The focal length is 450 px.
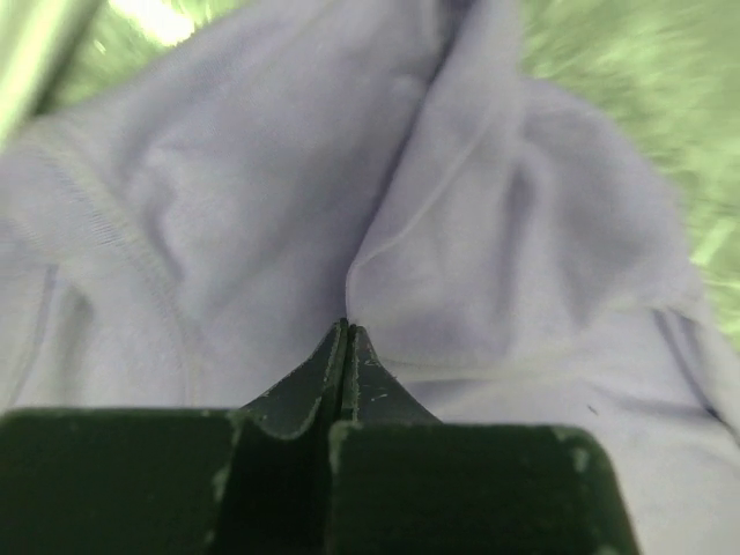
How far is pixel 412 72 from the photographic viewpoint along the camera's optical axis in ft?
0.497

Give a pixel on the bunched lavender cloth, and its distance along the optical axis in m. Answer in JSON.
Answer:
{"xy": [520, 208], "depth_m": 0.172}

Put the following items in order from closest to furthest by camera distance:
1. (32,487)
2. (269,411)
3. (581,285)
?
(32,487), (269,411), (581,285)

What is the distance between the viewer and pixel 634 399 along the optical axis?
23.4 cm

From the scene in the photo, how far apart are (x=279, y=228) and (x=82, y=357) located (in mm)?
82

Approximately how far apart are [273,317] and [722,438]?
0.855 feet

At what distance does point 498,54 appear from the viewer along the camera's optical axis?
0.147m

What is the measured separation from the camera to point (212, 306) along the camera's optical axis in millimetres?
162

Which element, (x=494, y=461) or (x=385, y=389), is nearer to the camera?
(x=494, y=461)

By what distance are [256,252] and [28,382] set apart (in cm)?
8.6

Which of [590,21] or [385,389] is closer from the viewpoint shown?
[385,389]

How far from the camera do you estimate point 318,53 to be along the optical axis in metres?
0.139

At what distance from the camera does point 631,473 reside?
0.253 m

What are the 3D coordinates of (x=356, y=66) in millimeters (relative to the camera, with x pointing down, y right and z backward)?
(-69, -4, -145)

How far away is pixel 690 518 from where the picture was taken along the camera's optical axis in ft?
0.957

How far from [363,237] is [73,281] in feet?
0.315

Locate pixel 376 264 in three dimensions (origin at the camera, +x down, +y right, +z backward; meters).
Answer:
(-0.006, 0.003, -0.168)

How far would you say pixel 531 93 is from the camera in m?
0.160
